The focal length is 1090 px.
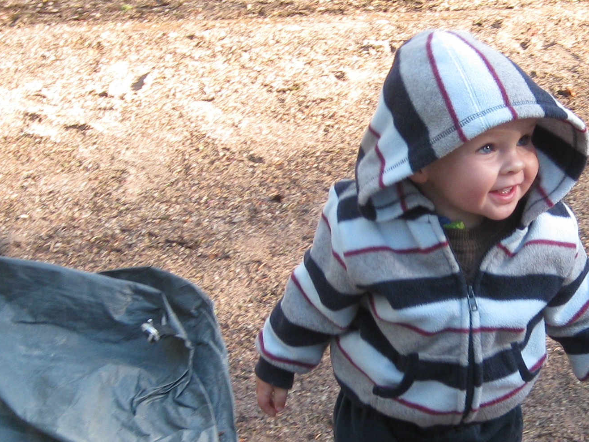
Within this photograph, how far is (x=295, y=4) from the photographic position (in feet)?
18.3

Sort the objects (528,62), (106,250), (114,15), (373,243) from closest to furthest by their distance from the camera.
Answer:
(373,243) → (106,250) → (528,62) → (114,15)

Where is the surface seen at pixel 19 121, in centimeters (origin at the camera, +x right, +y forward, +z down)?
(-106, 452, -38)

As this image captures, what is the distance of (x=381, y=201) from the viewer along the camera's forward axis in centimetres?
176

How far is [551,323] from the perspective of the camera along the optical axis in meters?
1.88

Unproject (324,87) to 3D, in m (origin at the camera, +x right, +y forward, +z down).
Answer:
(0.13, 4.56, -0.54)

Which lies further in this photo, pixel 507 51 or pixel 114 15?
pixel 114 15

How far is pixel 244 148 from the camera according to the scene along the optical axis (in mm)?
4278

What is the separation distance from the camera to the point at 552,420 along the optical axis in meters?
2.85

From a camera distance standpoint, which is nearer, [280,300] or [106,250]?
[280,300]

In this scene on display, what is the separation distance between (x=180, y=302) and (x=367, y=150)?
4.52ft

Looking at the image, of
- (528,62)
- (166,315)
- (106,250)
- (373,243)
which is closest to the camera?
(373,243)

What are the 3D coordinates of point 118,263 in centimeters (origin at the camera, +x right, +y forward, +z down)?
(-57, 369, 15)

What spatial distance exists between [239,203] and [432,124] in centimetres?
232

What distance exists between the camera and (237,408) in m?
3.06

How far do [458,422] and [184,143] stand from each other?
106 inches

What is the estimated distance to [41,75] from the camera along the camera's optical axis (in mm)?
4761

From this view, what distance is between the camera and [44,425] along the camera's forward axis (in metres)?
2.62

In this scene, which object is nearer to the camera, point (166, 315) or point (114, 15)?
point (166, 315)

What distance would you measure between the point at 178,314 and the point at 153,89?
179 cm

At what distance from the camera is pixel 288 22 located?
5.11 m

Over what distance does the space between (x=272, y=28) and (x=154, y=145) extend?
0.99m

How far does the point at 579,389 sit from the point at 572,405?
0.27 ft
